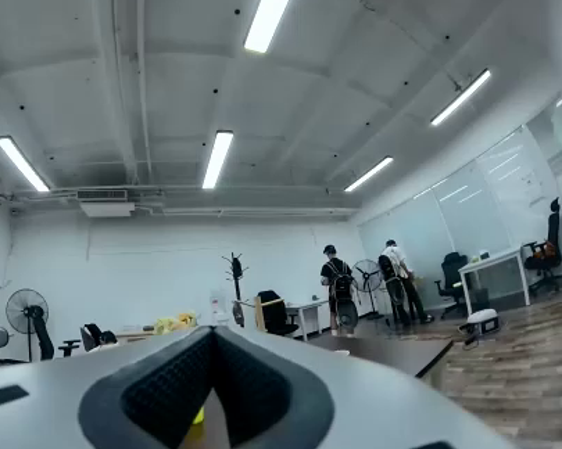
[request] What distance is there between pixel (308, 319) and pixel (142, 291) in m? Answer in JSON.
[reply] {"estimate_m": 3.3}
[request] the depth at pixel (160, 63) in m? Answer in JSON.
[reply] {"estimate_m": 1.7}
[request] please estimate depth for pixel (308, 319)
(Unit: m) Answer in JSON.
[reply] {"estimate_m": 4.2}
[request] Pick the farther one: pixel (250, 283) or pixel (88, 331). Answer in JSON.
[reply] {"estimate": "pixel (250, 283)"}
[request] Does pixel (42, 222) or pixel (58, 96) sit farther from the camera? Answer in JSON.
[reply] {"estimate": "pixel (42, 222)"}
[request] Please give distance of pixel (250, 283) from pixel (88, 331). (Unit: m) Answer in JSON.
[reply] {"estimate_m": 2.9}
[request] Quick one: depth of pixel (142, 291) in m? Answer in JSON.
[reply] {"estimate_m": 2.9}
